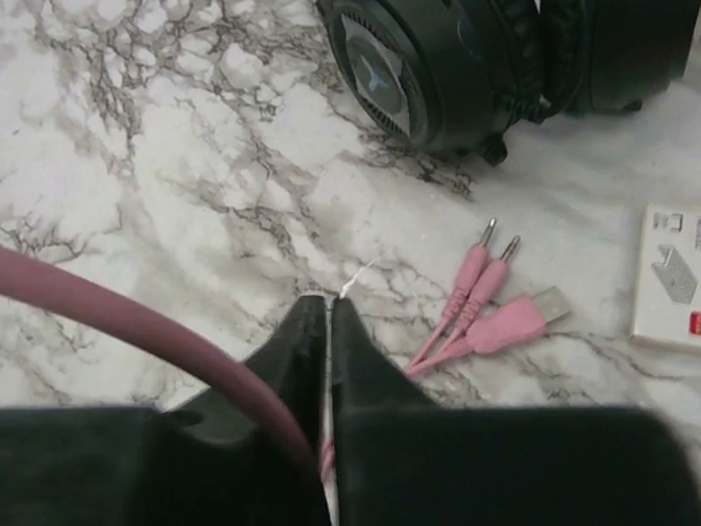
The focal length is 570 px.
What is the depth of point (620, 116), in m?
0.261
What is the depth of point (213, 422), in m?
0.067
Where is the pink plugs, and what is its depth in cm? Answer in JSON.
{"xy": [509, 325], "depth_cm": 22.8}
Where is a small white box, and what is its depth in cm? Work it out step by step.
Position in the image: (684, 279)
Opposite edges: (678, 347), (690, 209)
Size in the image = sqrt((690 - 678)**2 + (347 - 209)**2) = 139 px
True size ~ 5.4 cm
Depth = focal length * true size / size in the image = 570 * 5.4 / 139 = 22.1 cm
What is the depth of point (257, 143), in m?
0.315
